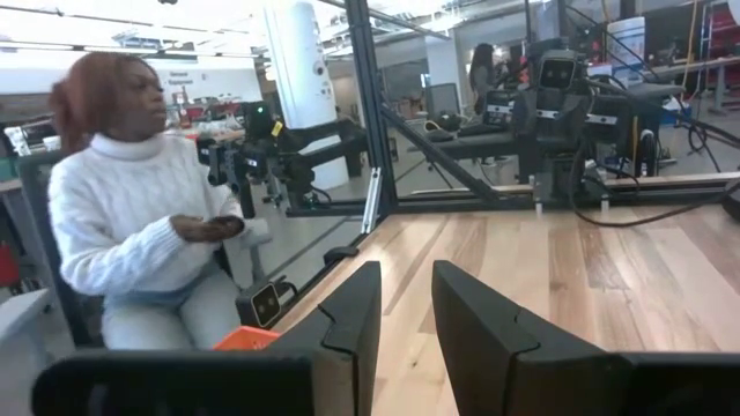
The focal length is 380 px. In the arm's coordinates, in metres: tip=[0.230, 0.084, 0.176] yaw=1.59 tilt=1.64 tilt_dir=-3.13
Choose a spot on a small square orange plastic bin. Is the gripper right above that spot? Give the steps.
Small square orange plastic bin: at (250, 339)
Where the gripper would land: below the picture
Gap right in the picture ~ -0.148 m
Gap up in the picture ~ 0.213 m
Picture right, in the arm's axes = (cos(yaw), sin(yaw)) = (cos(1.59), sin(1.59)) = (-0.019, 1.000)
Picture up, in the arm's axes = (-sin(yaw), cos(yaw)) = (-1.000, -0.019)
Move = gap right * picture right + gap up * picture up = -0.148 * (-0.019, 1.000) + 0.213 * (-1.000, -0.019) = (-0.210, -0.152) m
Target = tip + move = (0.230, 0.084) + (-0.210, -0.152) = (0.020, -0.068) m
Distance to move = sqrt((-0.210)**2 + (-0.152)**2) = 0.259 m
Lined up (within 0.02 m)? 0.259 >= 0.02, so no
